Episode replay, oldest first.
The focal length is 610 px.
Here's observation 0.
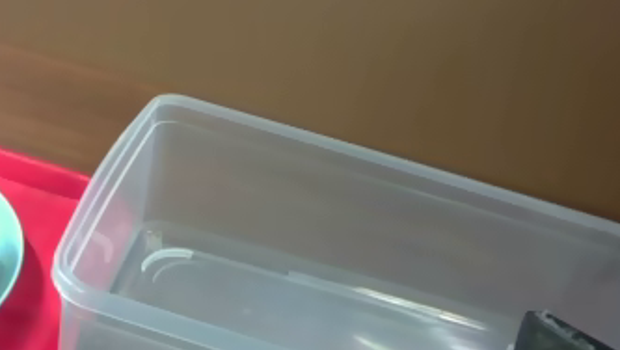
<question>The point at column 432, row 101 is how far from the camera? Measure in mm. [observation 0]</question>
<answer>634 mm</answer>
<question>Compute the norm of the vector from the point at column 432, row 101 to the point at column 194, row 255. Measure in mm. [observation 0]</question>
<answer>336 mm</answer>
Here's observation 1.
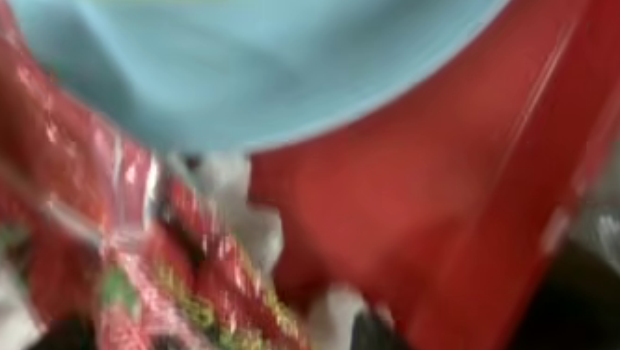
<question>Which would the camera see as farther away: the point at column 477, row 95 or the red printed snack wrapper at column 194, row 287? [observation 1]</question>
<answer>the point at column 477, row 95</answer>
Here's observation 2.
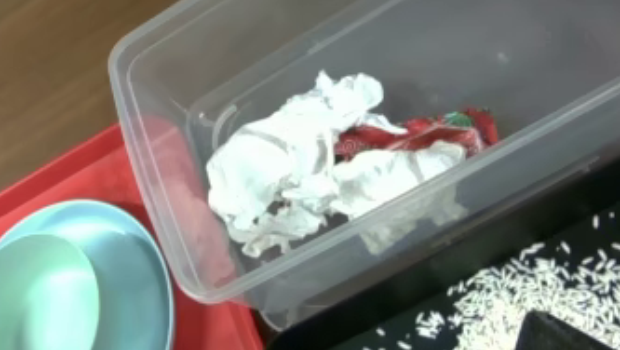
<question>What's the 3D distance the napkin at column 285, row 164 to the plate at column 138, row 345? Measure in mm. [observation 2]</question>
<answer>147 mm</answer>
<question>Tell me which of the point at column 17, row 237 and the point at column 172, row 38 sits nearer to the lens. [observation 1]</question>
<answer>the point at column 17, row 237</answer>
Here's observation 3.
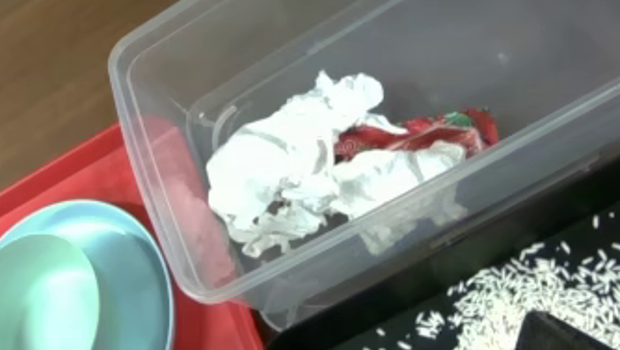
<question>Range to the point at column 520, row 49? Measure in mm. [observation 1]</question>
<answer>164 mm</answer>
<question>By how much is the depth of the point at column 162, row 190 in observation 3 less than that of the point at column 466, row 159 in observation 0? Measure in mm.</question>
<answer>348 mm</answer>
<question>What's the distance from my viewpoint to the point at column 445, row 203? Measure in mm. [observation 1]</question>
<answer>172 mm</answer>
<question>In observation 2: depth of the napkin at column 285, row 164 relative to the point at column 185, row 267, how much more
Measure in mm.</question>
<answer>71 mm</answer>
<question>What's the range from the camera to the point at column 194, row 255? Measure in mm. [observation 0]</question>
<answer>395 mm</answer>
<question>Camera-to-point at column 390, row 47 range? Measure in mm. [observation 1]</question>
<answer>142 mm</answer>
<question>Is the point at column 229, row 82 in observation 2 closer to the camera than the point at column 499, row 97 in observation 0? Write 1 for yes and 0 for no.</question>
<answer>1</answer>
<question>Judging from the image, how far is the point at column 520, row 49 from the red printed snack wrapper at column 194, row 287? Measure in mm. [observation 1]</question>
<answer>105 mm</answer>
